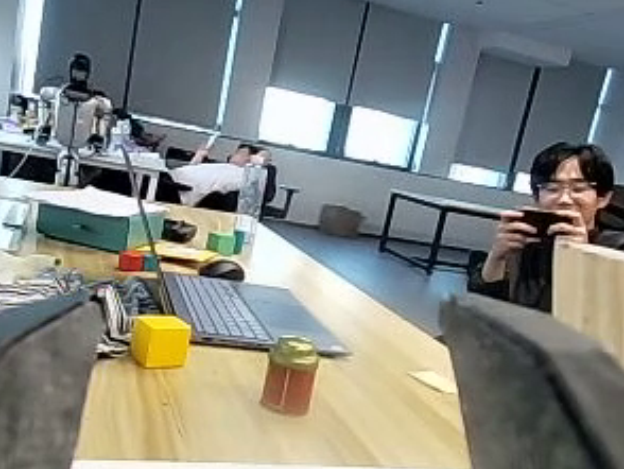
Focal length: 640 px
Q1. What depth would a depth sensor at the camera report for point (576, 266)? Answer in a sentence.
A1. Point (576, 266) sits about 19.4 cm away.

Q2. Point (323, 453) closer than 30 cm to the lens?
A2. nope

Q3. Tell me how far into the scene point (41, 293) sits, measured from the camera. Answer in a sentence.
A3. Its depth is about 69.5 cm.

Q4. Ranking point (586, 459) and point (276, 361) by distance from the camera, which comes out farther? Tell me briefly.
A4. Point (276, 361).

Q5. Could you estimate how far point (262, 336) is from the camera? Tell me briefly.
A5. Roughly 81.2 cm from the viewpoint.

